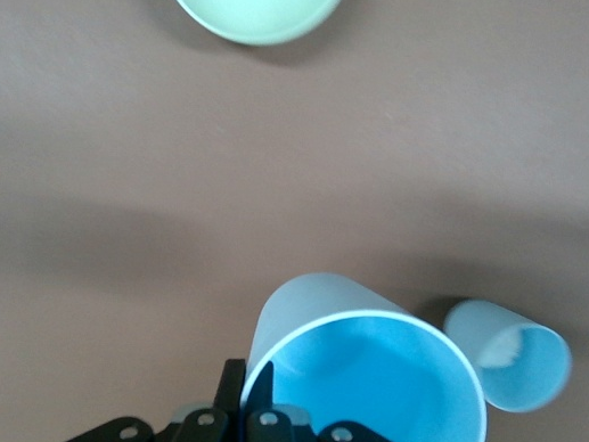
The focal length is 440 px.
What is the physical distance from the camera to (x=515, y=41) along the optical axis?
38.4 centimetres

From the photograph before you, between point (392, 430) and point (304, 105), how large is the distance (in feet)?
0.894

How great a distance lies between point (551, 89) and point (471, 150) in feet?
0.282

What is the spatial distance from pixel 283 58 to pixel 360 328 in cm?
24.1

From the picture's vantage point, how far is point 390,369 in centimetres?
19.6

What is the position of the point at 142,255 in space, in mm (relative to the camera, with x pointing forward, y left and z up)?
(387, 135, -31)

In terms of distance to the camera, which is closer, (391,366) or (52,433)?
(391,366)

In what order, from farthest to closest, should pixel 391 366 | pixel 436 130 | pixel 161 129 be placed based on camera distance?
pixel 436 130, pixel 161 129, pixel 391 366

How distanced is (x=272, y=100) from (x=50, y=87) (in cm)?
18.2

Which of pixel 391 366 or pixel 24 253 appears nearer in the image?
pixel 391 366

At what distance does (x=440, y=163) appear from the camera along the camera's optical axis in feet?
1.307

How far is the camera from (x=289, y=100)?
0.374 meters

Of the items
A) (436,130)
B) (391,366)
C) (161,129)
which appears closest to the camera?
(391,366)

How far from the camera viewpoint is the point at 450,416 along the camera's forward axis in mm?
153

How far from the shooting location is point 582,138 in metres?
0.407

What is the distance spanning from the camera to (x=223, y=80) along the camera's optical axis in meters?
0.365

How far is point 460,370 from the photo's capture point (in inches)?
5.75

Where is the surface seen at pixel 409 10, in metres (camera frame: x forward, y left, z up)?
(0.370, -0.094, 0.172)

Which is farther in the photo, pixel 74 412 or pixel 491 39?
pixel 74 412

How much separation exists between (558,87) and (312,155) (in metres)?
0.223

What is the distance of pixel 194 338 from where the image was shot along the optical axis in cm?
40.8

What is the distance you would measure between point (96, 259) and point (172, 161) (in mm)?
112

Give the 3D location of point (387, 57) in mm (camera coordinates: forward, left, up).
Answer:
(375, -77, 136)
